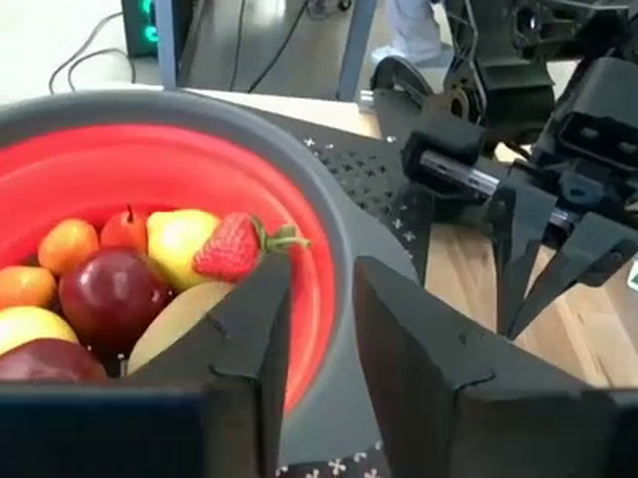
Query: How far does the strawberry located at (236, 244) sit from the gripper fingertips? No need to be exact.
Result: about 117mm
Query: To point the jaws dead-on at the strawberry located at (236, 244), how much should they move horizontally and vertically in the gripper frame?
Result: 29mm to the left, then 40mm down
